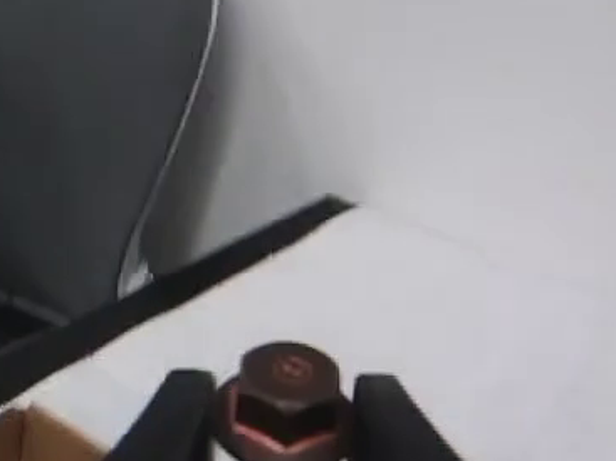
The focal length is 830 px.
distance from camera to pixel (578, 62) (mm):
704
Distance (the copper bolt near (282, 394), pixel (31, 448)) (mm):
472
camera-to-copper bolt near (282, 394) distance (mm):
105
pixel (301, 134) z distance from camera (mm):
927
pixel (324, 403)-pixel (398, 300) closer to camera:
pixel (324, 403)
